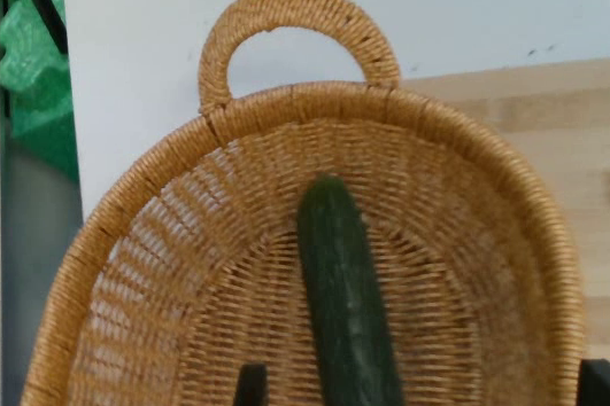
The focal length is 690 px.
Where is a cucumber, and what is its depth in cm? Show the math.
Pixel: (358, 375)
Edge pixels: (315, 343), (388, 330)
Size in pixels = sqrt((388 - 315)**2 + (343 - 330)**2) = 74 px
True size ~ 3.7 cm
Depth = focal length * true size / size in pixels = 690 * 3.7 / 74 = 34.5 cm
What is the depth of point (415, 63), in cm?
43.4
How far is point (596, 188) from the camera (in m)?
0.363
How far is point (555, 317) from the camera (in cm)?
28.1
